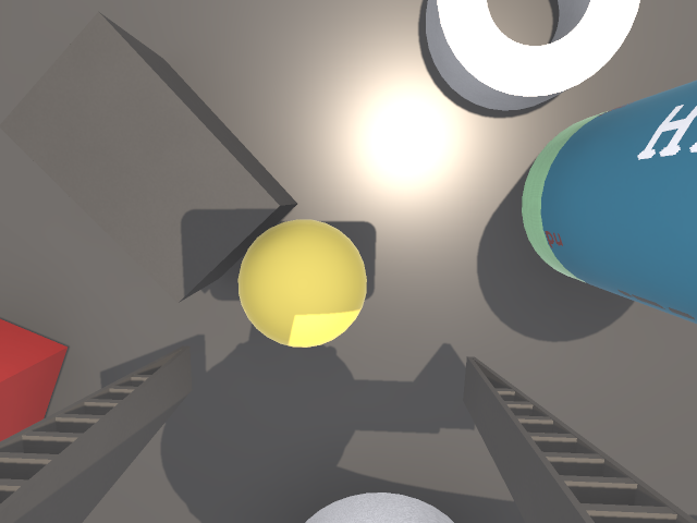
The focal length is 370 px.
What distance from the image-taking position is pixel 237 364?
0.155 m

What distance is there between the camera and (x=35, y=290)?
151mm

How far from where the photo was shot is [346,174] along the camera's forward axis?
141 millimetres

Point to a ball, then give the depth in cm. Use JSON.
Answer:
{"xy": [302, 283], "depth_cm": 10.5}

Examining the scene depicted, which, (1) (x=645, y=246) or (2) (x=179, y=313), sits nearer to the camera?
(1) (x=645, y=246)

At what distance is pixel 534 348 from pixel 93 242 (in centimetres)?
18.2

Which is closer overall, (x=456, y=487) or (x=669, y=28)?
(x=669, y=28)

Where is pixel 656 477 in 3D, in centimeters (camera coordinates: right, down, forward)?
(13.3, 9.3, 16.1)

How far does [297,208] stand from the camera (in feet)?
0.472

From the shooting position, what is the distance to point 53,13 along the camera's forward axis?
0.438 feet

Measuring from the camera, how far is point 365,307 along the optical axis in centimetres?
15.0

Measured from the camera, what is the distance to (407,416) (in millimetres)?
158

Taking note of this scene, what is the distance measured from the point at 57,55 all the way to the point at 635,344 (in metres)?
0.248

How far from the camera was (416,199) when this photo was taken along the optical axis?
14.2cm

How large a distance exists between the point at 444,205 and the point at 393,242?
0.024 metres

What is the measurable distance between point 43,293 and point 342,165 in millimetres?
132

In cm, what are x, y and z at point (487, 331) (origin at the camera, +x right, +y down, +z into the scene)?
(5.6, 2.8, 15.1)

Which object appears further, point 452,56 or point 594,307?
point 594,307
